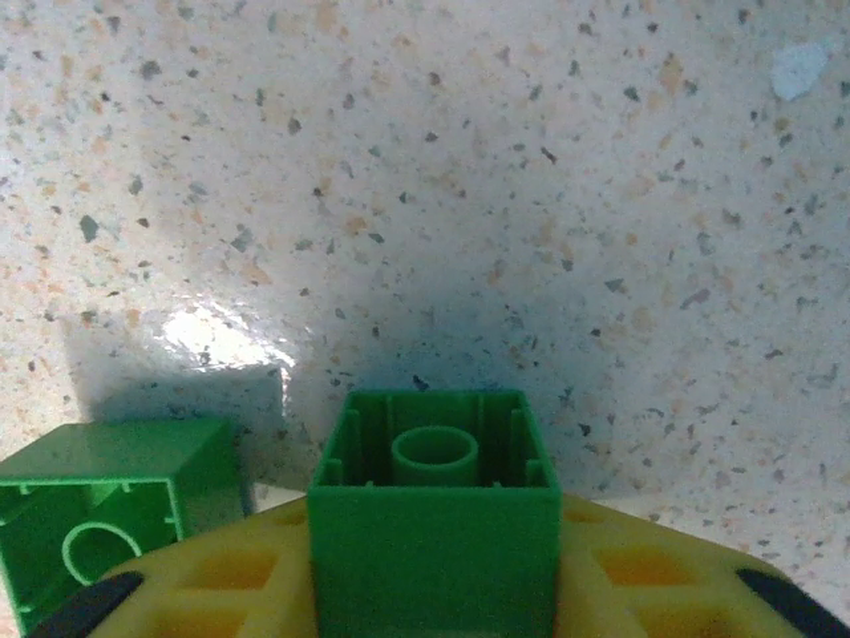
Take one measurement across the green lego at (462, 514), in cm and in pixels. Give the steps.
Real size ≈ 3.1 cm
Edges: (310, 514), (559, 514)
Apparent size = 559 - 310 = 249 px
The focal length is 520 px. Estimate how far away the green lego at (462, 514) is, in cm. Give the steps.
Depth = focal length · real size / apparent size = 520 · 3.1 / 249 = 6.5 cm
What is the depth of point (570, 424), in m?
0.094
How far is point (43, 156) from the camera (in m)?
0.086
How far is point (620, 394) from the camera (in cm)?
9.2
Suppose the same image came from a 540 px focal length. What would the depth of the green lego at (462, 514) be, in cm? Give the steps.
Depth = focal length · real size / apparent size = 540 · 3.1 / 249 = 6.7 cm
